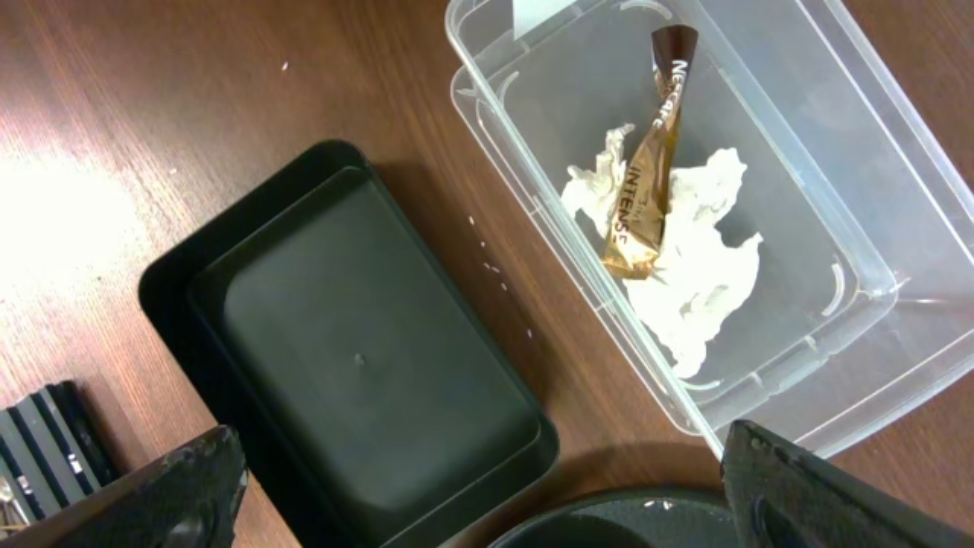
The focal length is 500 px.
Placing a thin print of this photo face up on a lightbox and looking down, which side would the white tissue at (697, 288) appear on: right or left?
right
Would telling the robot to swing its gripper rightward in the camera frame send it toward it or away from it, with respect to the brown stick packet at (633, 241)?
toward it
